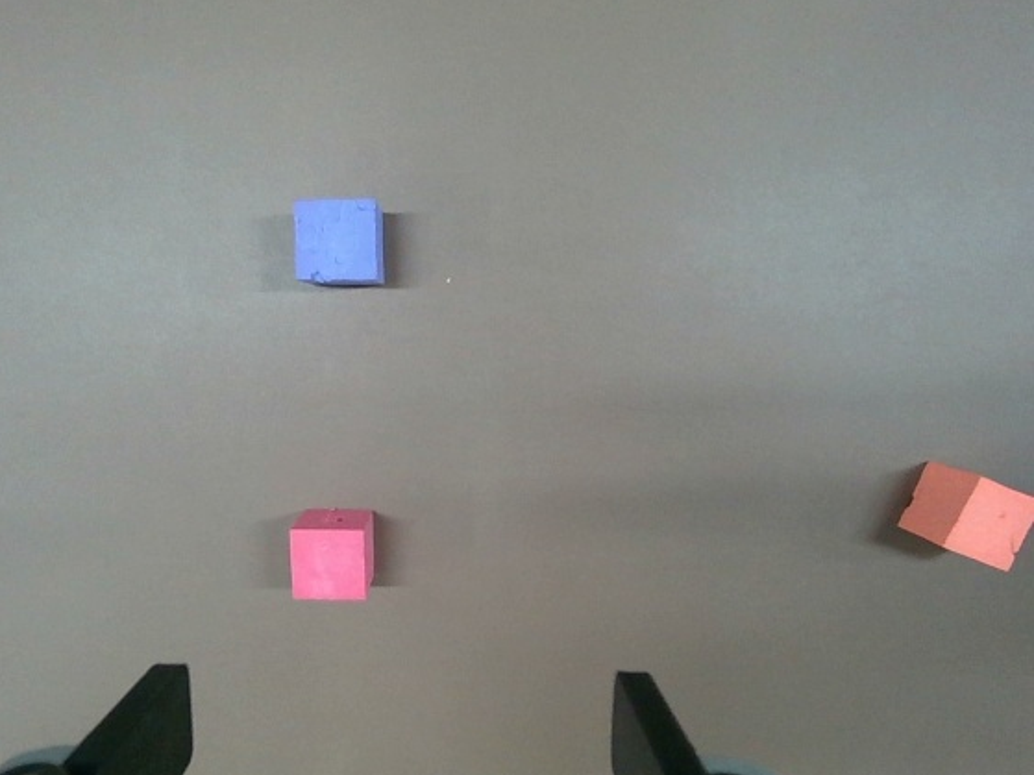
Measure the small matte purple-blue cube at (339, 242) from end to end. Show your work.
Physical span ≈ 6.2 cm
Opposite edges: (339, 198), (339, 283)
Apparent span = 283 − 198 = 85 px
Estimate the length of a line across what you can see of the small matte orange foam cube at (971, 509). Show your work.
Physical span ≈ 6.1 cm
Opposite edges: (955, 550), (984, 478)
Apparent span = √((984 − 955)² + (550 − 478)²) = 78 px
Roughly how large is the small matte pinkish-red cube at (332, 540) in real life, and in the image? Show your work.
Physical span ≈ 7.5 cm
Opposite edges: (332, 509), (332, 598)
Apparent span = 598 − 509 = 89 px
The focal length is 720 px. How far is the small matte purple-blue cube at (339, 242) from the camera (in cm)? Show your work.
Depth = focal length × physical span ÷ apparent span = 720 × 6.2 ÷ 85 = 52.5 cm
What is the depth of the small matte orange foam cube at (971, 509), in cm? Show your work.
Depth = focal length × physical span ÷ apparent span = 720 × 6.1 ÷ 78 = 56.3 cm
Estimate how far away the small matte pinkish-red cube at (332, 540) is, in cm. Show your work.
Depth = focal length × physical span ÷ apparent span = 720 × 7.5 ÷ 89 = 60.7 cm
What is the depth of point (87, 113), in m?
0.572
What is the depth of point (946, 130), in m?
0.571
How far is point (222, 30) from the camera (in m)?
0.561
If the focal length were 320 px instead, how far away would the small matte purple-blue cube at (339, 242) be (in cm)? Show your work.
Depth = focal length × physical span ÷ apparent span = 320 × 6.2 ÷ 85 = 23.3 cm
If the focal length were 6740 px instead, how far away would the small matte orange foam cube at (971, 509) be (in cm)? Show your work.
Depth = focal length × physical span ÷ apparent span = 6740 × 6.1 ÷ 78 = 527.1 cm
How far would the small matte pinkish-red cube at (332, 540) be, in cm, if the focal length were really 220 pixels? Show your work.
Depth = focal length × physical span ÷ apparent span = 220 × 7.5 ÷ 89 = 18.5 cm
